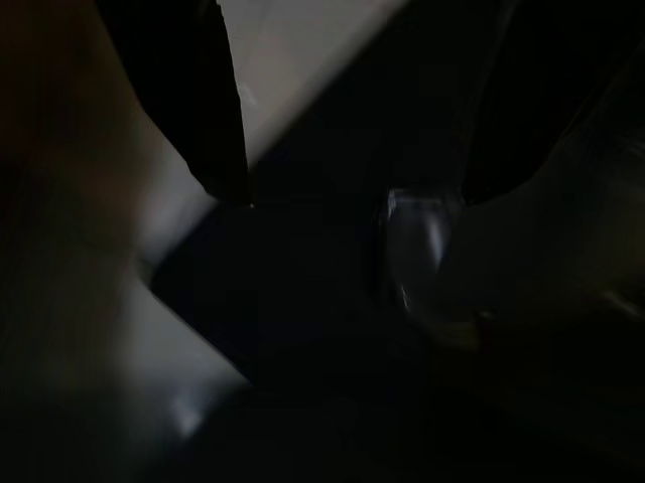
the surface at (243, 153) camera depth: 93mm
